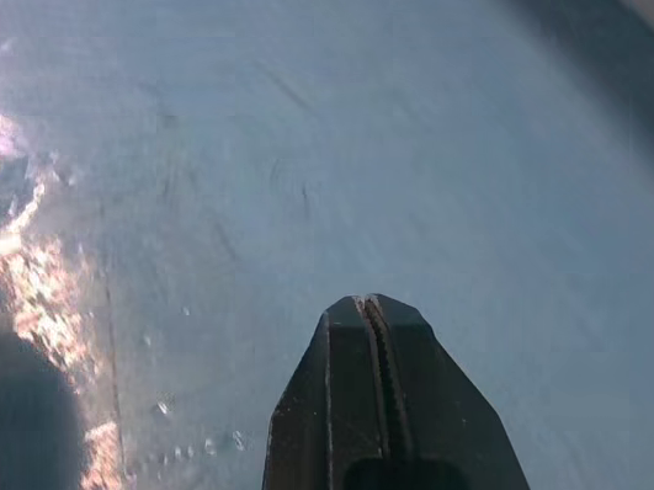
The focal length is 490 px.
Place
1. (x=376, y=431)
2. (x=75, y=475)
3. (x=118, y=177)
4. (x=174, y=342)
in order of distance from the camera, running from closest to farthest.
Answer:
(x=376, y=431)
(x=75, y=475)
(x=174, y=342)
(x=118, y=177)

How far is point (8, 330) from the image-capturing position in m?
0.13

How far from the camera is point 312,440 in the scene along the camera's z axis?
0.209 ft

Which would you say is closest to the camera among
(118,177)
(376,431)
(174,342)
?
(376,431)

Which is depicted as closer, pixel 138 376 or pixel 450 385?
pixel 450 385

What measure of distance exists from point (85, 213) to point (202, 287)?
4.9 centimetres

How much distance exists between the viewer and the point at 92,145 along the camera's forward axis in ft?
0.57

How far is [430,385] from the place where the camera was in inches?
2.73

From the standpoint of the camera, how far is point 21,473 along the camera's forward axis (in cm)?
11.4

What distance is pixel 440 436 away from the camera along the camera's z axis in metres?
0.06

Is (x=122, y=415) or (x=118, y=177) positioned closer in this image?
(x=122, y=415)

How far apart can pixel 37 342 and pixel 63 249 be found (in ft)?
0.11

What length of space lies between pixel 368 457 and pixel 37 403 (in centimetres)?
10.2

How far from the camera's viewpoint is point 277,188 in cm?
17.1

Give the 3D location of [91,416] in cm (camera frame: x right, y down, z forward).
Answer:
(-6.1, 4.5, 12.3)

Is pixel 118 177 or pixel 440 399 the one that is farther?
pixel 118 177

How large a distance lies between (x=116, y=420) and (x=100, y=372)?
14mm

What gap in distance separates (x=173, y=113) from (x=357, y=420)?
0.16 meters

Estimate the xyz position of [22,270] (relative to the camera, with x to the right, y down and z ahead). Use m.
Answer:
(-0.091, 0.008, 0.142)

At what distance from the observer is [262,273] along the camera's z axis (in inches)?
6.06

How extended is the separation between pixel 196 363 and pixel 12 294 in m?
0.06

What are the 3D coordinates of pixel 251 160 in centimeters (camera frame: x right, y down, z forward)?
(-2.7, -3.0, 17.7)

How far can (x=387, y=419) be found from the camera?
0.07 metres
